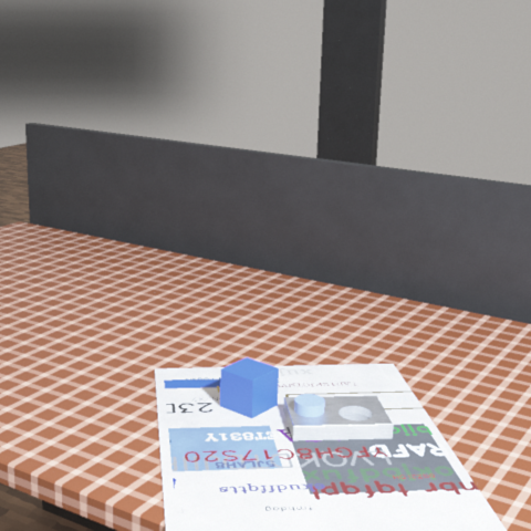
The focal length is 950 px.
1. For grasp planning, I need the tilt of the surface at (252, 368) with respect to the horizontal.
Approx. 0°.
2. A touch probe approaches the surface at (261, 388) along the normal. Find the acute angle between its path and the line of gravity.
Approx. 90°.
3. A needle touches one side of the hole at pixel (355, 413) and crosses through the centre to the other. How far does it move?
Approx. 0.04m.
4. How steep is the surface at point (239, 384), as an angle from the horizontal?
Approx. 90°.
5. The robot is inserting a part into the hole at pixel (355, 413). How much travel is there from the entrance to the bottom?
Approx. 0.01m.
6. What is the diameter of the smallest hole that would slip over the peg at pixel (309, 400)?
Approx. 0.03m.
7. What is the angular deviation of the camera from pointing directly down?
Approx. 73°.
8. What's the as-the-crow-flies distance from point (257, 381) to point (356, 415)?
Approx. 0.12m.
